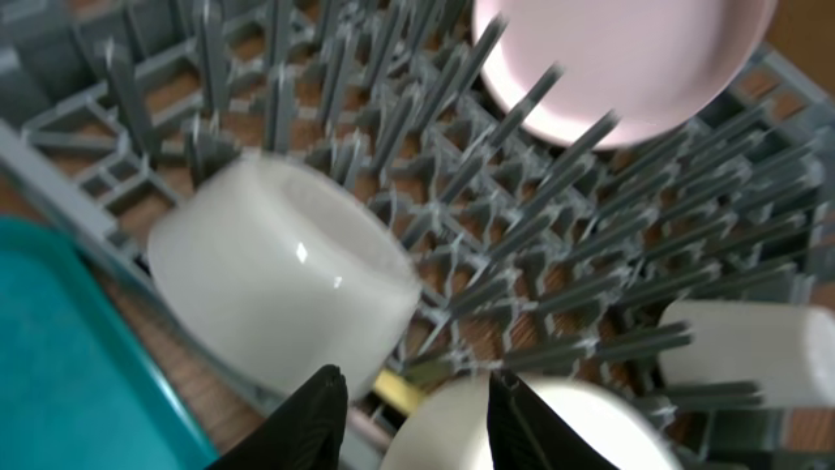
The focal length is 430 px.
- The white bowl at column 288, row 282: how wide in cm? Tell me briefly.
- 9.5 centimeters
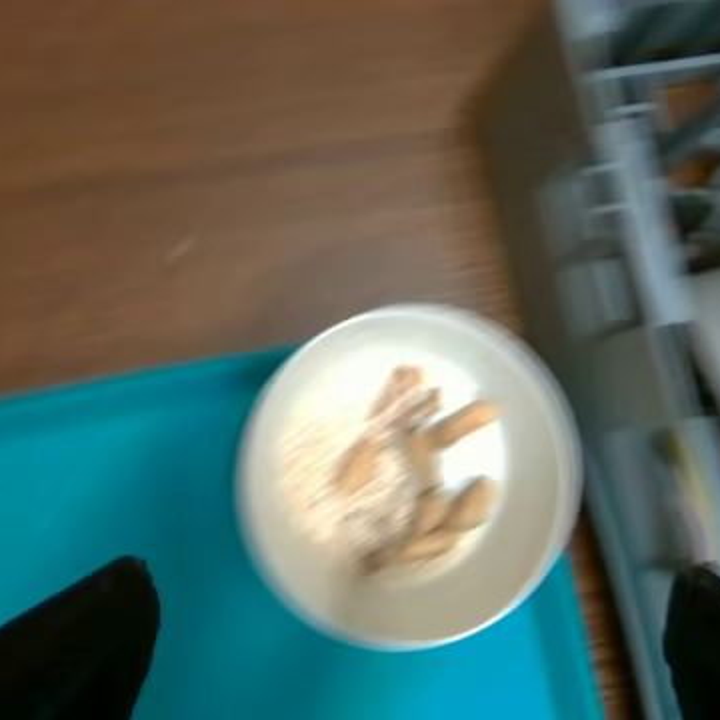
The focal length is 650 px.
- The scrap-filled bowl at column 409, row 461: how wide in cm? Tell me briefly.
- 12.2 centimeters
